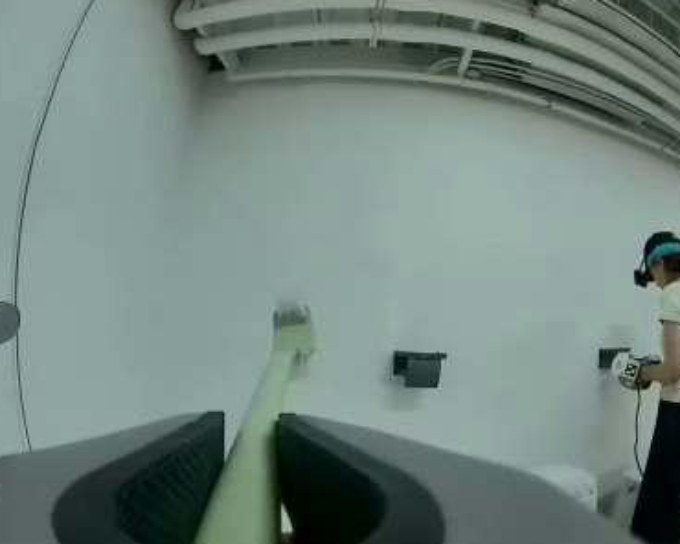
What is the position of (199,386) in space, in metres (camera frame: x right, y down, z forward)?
(-0.570, 0.498, 1.016)

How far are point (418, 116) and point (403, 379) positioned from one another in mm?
1310

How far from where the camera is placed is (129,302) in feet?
2.871

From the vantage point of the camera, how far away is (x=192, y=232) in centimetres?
118.5

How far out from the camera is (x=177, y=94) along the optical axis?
1142 millimetres

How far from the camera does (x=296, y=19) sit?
131.8 centimetres

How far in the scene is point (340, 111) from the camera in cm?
142.9

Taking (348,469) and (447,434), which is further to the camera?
(447,434)

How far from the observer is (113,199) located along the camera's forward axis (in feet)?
2.486

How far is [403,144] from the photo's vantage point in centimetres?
139.6

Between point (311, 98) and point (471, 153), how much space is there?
0.900 metres

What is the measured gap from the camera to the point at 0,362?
325 mm

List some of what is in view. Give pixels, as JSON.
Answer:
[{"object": "brush handle", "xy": [252, 526]}]

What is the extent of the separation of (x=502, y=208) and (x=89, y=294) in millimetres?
1785

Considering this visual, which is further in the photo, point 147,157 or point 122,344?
point 147,157

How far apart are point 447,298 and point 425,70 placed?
1292 millimetres

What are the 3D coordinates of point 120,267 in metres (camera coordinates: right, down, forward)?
(-0.805, -0.021, 0.818)
